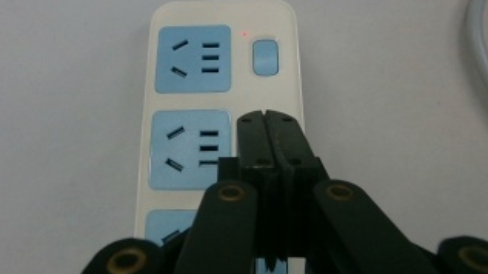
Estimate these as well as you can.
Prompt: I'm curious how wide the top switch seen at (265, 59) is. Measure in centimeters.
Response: Around 1.1cm across.

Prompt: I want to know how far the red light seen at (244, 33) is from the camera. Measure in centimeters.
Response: I'd estimate 15.7cm.

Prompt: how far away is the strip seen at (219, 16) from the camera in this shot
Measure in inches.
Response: Somewhere near 6.3in.

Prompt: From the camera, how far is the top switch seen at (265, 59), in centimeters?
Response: About 15.2cm from the camera.

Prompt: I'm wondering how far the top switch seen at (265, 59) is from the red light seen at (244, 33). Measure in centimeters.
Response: ~1.7cm

